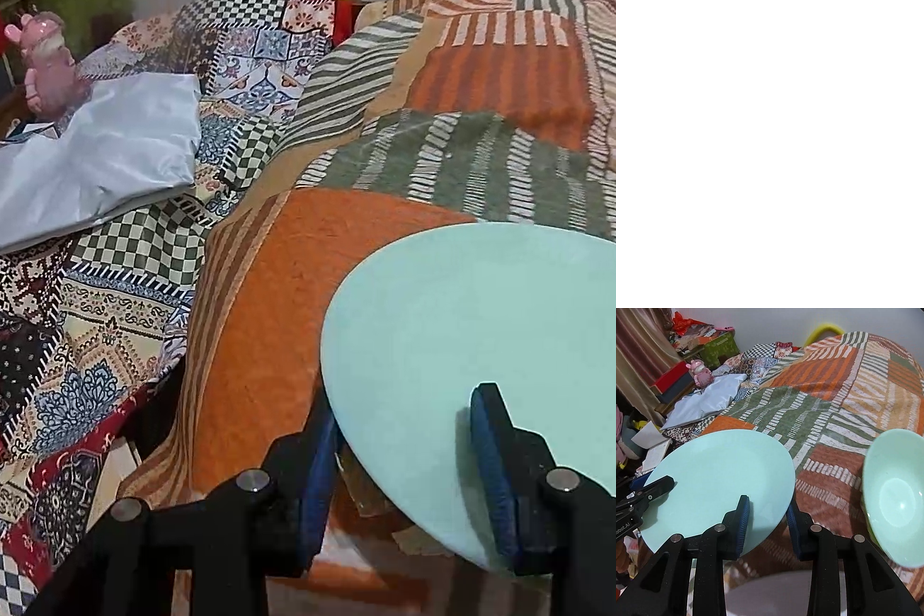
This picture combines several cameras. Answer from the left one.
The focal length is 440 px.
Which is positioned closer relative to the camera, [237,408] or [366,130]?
[237,408]

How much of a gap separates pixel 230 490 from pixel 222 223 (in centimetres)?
28.7

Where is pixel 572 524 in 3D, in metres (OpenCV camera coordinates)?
(0.042, 0.038, 0.058)

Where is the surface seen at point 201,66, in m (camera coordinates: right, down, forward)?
(-0.222, -0.436, 0.708)

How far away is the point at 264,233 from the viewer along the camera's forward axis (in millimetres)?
244

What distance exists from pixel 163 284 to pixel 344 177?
0.252 m

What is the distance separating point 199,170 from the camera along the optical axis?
0.500 m

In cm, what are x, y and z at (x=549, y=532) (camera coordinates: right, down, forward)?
(4.0, 4.1, 6.1)

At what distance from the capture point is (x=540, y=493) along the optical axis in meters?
0.069

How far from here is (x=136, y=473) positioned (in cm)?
25.7

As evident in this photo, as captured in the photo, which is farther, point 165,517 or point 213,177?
point 213,177

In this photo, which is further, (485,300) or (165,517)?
(485,300)

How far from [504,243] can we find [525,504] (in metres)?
0.127

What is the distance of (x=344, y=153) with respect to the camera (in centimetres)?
28.3

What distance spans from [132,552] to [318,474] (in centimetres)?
4.4

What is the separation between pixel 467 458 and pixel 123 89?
0.741 metres

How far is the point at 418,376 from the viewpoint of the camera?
12.4 cm

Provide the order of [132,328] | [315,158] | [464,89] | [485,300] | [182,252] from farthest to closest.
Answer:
[182,252] > [132,328] > [464,89] > [315,158] > [485,300]

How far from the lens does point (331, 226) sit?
0.760 ft

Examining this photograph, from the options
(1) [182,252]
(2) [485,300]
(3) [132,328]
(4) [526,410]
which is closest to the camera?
(4) [526,410]

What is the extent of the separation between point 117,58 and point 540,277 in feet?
2.871

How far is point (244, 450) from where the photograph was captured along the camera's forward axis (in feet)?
0.533

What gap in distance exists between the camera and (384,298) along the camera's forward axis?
0.144 meters
